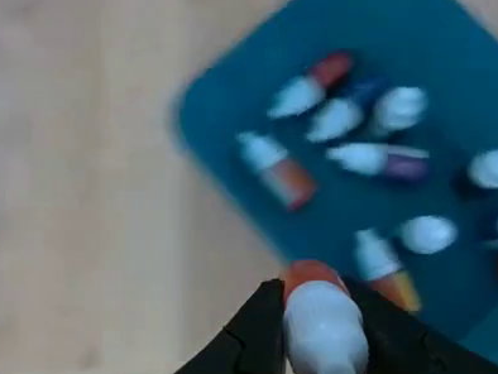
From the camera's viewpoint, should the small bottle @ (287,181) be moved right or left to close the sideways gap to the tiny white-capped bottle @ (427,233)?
right
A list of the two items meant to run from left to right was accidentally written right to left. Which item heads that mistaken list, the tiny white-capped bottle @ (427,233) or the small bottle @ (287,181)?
the tiny white-capped bottle
